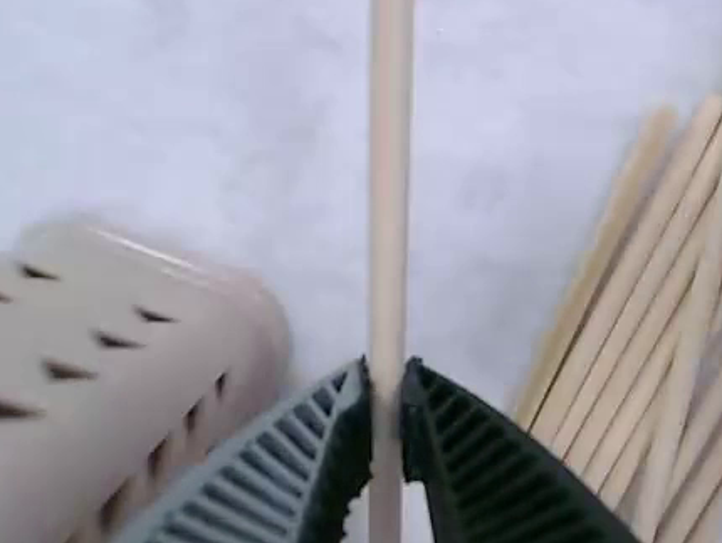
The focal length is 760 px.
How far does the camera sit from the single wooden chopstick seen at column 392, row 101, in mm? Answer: ~115 mm
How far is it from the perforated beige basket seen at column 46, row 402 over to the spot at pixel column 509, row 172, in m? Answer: ~0.104 m
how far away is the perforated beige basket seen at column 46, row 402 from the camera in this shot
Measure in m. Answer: ~0.121 m
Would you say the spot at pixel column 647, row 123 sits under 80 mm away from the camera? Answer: no
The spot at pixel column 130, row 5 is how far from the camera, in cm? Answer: ~17.6 cm
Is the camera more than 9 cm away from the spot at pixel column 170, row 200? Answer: yes
